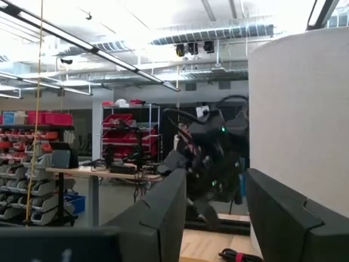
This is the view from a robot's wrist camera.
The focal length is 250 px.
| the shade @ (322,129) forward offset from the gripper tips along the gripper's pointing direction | 137 millimeters |
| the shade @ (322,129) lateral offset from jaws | Right 118 millimeters |
